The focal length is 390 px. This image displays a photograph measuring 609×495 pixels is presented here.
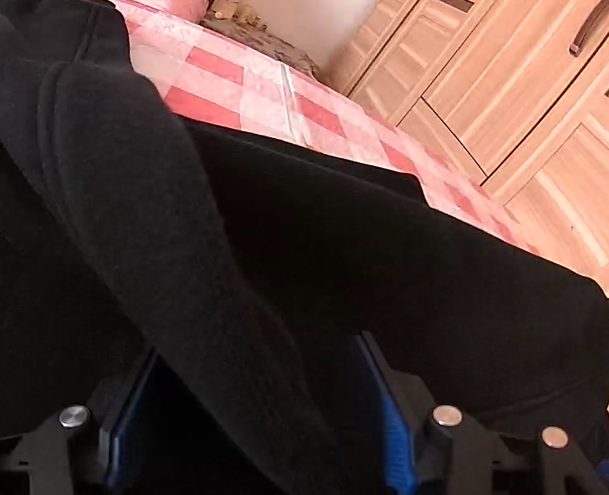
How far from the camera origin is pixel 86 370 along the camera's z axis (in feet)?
0.31

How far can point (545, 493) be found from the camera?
0.160ft

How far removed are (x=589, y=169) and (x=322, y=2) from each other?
1.41 m

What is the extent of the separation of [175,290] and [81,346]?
0.158 ft

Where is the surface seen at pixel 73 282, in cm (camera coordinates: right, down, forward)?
(-7.4, 1.2, 10.8)

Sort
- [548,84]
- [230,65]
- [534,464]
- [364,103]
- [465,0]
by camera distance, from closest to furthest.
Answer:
[534,464] < [230,65] < [548,84] < [465,0] < [364,103]

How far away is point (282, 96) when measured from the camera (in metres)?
0.36

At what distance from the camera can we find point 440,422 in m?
0.07

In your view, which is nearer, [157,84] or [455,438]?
[455,438]

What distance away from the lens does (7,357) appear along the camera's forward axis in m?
0.08

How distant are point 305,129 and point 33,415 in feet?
0.99

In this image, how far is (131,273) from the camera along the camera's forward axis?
7.8cm

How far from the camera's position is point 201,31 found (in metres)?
0.38

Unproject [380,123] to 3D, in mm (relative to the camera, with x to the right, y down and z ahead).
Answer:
(104, -164, 493)

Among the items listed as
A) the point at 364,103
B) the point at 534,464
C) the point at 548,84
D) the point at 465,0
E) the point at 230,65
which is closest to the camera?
the point at 534,464

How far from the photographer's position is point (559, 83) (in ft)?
2.05

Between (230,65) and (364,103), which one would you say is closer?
(230,65)

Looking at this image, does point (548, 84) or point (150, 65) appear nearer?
point (150, 65)

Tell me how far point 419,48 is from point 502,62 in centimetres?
39.9

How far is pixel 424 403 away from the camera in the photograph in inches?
3.19

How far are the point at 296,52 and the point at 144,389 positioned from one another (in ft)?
5.59

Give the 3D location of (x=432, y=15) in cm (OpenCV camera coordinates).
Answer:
(44.9, -76.4, 107.2)

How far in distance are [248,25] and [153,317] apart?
5.538 ft
